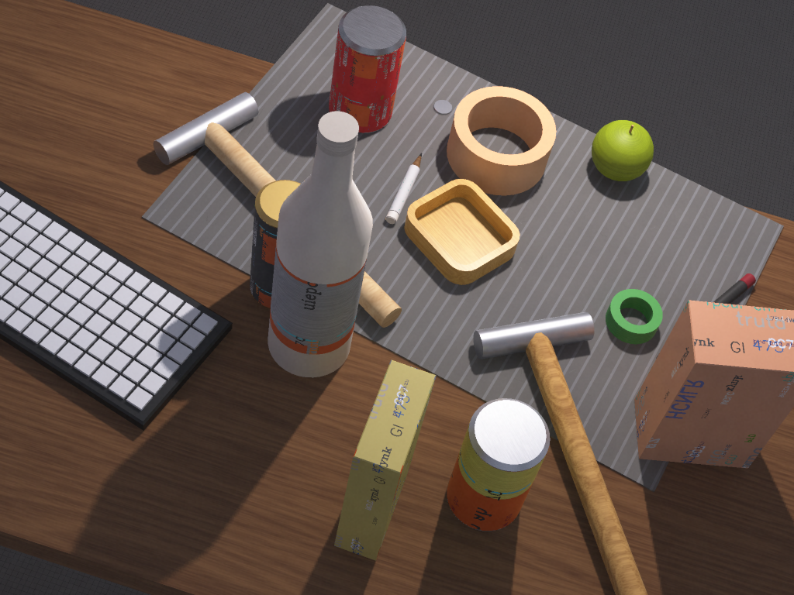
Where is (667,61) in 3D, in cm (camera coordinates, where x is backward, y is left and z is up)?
(-271.9, -53.7, 46.8)

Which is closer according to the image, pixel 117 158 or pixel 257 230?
pixel 257 230

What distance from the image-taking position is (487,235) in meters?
1.349

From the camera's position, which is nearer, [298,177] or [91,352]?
[91,352]

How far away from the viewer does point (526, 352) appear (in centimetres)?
127.0

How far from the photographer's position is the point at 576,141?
143.6 cm

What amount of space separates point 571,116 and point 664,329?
4.412ft

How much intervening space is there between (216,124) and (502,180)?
0.289m

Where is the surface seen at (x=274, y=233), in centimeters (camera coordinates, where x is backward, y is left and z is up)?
(-117.3, 10.5, 5.5)

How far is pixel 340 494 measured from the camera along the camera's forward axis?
1.179 metres

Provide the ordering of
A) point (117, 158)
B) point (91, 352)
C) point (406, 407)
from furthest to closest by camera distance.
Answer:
1. point (117, 158)
2. point (91, 352)
3. point (406, 407)

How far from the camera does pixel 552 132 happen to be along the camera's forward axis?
1.374 meters

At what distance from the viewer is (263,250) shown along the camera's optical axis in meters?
1.201

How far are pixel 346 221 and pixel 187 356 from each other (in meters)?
0.234

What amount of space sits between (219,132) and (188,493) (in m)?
0.379

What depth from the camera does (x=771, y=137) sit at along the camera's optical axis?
2.640 metres

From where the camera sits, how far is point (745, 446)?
1.207 m

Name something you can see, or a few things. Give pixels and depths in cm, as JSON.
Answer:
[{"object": "can", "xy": [367, 66], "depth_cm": 131.8}, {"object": "marker", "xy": [404, 191], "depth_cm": 135.5}]
